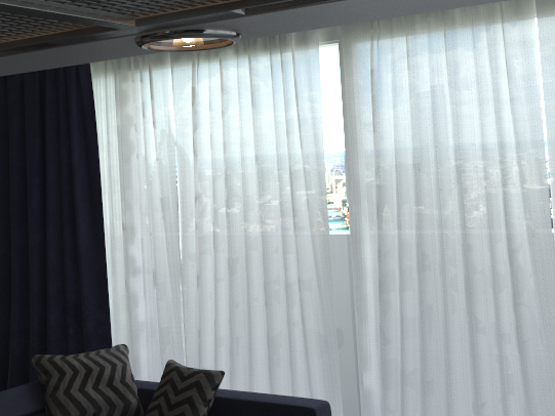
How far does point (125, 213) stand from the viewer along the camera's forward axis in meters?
6.19

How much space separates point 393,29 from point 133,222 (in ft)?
7.47

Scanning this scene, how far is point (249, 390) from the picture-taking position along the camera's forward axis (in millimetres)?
5786

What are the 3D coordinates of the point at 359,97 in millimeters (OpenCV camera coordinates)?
(473, -637, 5233)

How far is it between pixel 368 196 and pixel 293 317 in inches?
35.9

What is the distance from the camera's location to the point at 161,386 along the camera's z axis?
522cm

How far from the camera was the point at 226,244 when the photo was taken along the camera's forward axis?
5.88 m

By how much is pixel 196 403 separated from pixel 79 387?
0.69 m

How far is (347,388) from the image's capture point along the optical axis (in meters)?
5.58

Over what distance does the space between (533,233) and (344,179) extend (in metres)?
1.19

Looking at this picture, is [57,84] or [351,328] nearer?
[351,328]

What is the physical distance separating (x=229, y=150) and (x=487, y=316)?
6.09ft

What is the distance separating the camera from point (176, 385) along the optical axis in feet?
16.9

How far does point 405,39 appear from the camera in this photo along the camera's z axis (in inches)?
201

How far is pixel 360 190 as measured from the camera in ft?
17.3

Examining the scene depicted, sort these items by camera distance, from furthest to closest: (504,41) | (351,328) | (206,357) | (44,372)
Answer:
1. (206,357)
2. (351,328)
3. (44,372)
4. (504,41)

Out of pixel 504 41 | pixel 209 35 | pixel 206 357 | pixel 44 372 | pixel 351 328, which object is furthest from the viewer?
pixel 206 357

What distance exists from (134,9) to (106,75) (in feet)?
19.8

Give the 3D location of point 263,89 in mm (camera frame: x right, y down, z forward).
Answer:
(-89, -740, 5627)

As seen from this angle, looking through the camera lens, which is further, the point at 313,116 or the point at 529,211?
the point at 313,116

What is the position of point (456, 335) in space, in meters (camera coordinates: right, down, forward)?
(0.96, 0.68, 5.07)

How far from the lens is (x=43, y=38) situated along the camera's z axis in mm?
435
